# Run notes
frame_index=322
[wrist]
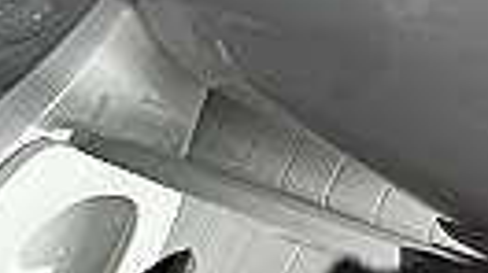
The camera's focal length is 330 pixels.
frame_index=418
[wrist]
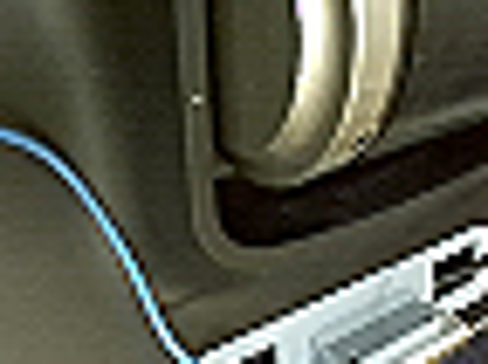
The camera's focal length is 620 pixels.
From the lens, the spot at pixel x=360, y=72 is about 16.9 cm away.
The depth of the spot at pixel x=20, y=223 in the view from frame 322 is 31.3 cm.
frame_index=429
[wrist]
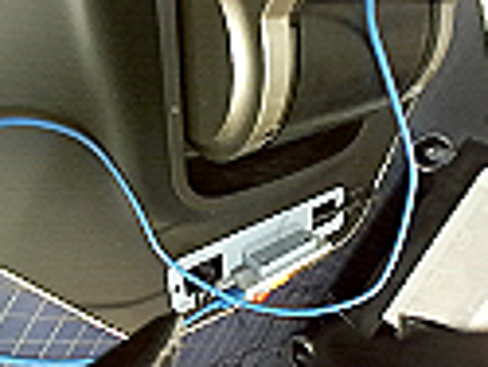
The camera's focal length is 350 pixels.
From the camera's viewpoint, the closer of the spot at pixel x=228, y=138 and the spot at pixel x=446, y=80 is the spot at pixel x=228, y=138.
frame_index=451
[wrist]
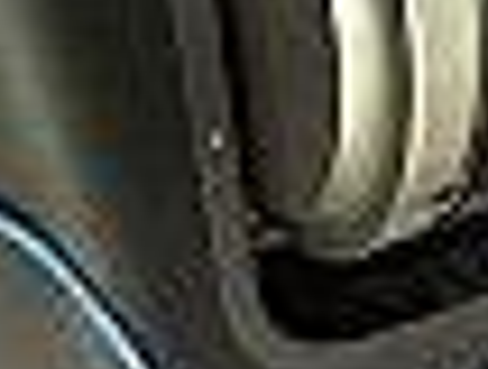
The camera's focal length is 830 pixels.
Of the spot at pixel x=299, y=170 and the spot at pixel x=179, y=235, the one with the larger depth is the spot at pixel x=179, y=235.
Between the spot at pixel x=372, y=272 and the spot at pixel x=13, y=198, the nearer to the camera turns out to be the spot at pixel x=13, y=198.
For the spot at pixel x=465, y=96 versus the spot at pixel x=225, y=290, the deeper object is the spot at pixel x=225, y=290.
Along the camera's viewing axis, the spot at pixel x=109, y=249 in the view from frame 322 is 53.1 cm out.
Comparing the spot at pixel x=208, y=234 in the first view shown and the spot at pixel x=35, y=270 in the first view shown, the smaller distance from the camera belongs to the spot at pixel x=35, y=270 in the first view shown.
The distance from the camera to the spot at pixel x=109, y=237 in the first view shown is 52.7 cm.
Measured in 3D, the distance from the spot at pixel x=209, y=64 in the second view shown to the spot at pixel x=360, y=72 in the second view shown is 6.1 cm.
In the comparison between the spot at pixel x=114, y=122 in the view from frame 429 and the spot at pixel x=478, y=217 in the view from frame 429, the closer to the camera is the spot at pixel x=114, y=122 in the view from frame 429.
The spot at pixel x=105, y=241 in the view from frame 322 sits 52.7 cm from the camera.
